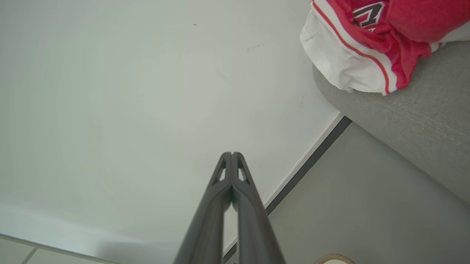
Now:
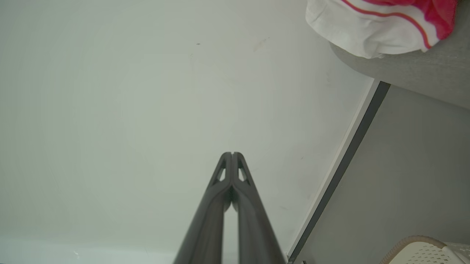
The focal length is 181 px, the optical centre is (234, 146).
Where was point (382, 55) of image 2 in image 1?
[351, 89]
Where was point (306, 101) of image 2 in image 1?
[278, 114]
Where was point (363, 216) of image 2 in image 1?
[297, 230]
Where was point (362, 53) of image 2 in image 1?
[336, 83]
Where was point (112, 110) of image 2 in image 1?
[79, 59]
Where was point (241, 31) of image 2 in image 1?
[239, 28]
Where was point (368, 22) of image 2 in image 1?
[349, 56]
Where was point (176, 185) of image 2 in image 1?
[128, 160]
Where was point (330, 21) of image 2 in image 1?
[319, 45]
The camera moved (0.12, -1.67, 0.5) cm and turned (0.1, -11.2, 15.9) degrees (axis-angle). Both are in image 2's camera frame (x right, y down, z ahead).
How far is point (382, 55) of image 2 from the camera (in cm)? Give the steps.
Same point in image 1: (351, 89)
Lens distortion: too large to triangulate
Estimated depth ≈ 21.1 cm
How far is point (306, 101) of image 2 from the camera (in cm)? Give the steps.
Same point in image 1: (278, 114)
Lens distortion: small
Without the rotation = (278, 114) rotated by (-0.1, 11.2, -15.9) degrees = (306, 96)
Parallax in y = 96 − 101 = -5 px, too small to triangulate
Estimated depth ≈ 55.2 cm
